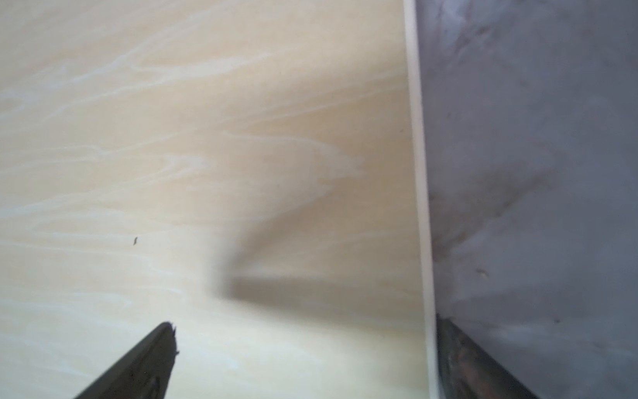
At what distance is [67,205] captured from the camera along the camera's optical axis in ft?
0.46

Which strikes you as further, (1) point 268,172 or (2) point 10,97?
(2) point 10,97

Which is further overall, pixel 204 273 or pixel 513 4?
pixel 204 273

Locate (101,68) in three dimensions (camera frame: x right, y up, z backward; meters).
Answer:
(-0.105, 0.059, -0.116)

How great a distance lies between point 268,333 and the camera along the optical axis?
0.11 metres

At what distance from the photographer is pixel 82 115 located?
125mm

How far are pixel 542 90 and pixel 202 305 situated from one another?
146 mm

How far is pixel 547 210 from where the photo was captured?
8.1 cm

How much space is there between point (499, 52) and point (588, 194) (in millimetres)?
45

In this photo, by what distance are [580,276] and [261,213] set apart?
4.04 inches

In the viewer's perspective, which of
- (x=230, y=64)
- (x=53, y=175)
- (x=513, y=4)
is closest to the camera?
(x=513, y=4)

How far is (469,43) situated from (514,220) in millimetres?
52

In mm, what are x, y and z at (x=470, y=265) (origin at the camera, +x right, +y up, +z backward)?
(50, -20, -92)

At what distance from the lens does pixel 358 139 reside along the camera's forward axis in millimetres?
87

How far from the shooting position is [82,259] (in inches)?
5.56

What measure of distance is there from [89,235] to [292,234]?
0.12 m

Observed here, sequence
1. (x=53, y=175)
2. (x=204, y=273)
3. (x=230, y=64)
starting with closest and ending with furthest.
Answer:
(x=230, y=64) → (x=204, y=273) → (x=53, y=175)

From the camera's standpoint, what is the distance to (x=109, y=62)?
113mm

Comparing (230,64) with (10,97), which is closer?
(230,64)

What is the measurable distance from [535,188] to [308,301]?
0.08 metres

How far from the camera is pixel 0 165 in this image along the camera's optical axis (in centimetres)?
15.6

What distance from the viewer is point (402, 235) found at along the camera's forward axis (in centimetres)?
8.9

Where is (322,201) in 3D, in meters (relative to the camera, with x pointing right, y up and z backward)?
(0.001, 0.000, -0.094)
